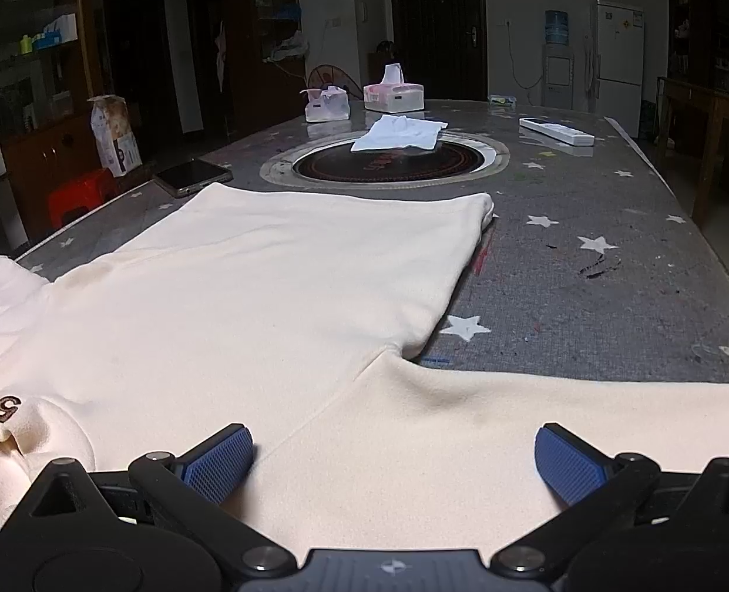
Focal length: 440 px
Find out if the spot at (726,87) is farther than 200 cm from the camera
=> Yes.
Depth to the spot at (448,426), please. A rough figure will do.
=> Roughly 15 cm.
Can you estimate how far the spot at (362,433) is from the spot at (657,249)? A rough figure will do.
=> Roughly 26 cm.
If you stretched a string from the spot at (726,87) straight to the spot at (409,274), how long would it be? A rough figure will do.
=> Roughly 422 cm.
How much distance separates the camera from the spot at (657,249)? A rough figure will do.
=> Roughly 27 cm.
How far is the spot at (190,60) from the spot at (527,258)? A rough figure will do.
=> Roughly 513 cm.
